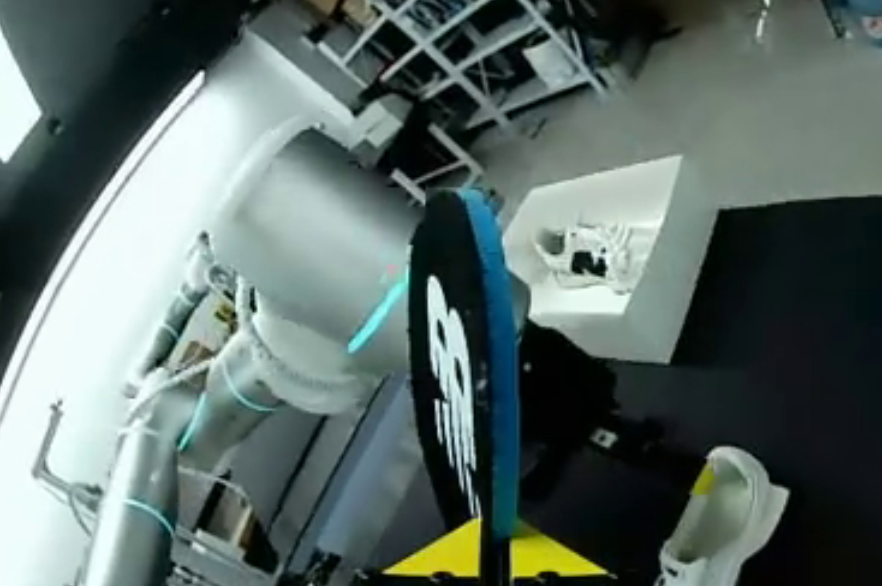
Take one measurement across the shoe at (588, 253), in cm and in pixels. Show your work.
Actual size ≈ 11.0 cm
Edge pixels: (588, 224), (588, 284)
Size in the image = 284 - 224 = 60 px
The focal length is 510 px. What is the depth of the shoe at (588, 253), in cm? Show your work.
Depth = focal length * actual size / size in the image = 510 * 11.0 / 60 = 93.5 cm
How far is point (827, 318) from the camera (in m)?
0.566
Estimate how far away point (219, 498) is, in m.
4.040
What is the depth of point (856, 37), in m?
1.767
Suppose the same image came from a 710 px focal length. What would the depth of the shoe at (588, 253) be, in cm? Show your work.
Depth = focal length * actual size / size in the image = 710 * 11.0 / 60 = 130.2 cm
